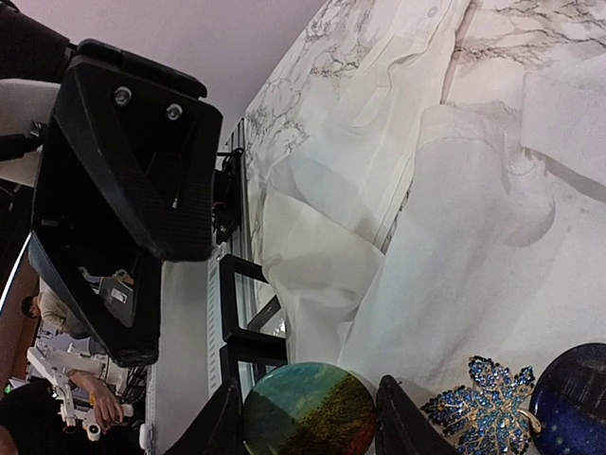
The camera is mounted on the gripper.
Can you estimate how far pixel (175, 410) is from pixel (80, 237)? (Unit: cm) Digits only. 49.3
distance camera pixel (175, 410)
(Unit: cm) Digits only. 47.1
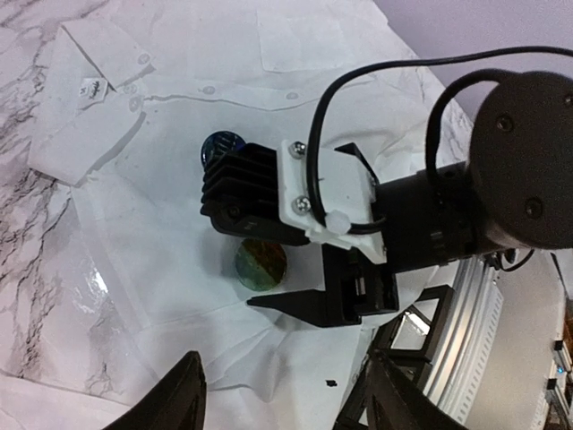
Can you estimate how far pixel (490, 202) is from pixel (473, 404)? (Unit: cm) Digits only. 43.2
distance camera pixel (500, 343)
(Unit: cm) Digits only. 39.1
